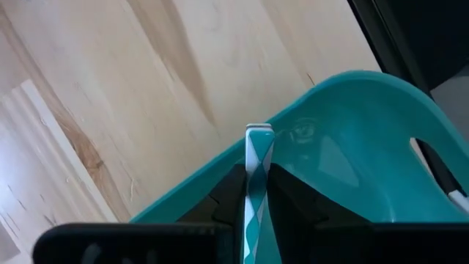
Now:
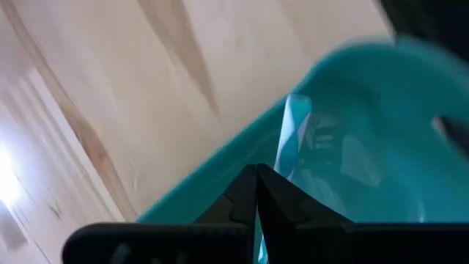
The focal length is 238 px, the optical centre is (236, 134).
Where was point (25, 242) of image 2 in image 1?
[17, 251]
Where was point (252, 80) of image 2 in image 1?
[246, 92]
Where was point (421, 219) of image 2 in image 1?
[400, 220]
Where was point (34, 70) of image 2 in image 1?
[27, 78]
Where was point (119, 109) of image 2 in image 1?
[116, 119]
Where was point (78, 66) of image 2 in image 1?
[74, 76]
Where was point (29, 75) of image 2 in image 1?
[22, 84]
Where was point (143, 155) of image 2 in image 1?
[140, 164]
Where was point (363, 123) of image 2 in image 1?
[348, 133]
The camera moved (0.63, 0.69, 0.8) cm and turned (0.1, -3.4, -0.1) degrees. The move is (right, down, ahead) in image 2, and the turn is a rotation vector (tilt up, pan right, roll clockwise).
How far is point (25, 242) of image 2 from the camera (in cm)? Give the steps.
In image 1: (17, 251)
Lens distortion: small
Without the rotation = (17, 251) rotated by (-0.1, 3.4, 0.1) degrees = (41, 245)
Shift in x = 41 - 25 = 16 px
Pixels from centre = 41 - 236 = -195 px
Depth = (focal length * move right - pixels from centre * move ahead) / shift = (238 * 0.63 - (-195) * 0.8) / 16 = (149.94 - (-156)) / 16 = 305.94 / 16 = 19.1 cm
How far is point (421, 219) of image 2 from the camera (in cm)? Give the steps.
In image 1: (400, 220)
Lens distortion: small
Without the rotation = (400, 220) rotated by (-0.1, 3.4, 0.1) degrees = (422, 225)
Shift in y = 225 - 219 = 6 px, too small to triangulate
Depth ≈ 14.2 cm
